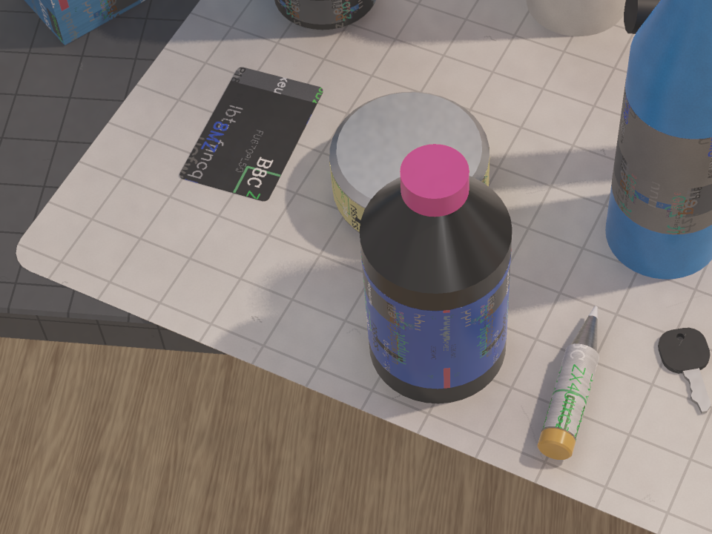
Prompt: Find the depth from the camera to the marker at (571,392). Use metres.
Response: 0.744

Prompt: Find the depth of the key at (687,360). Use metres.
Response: 0.766

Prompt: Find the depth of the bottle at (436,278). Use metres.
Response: 0.679

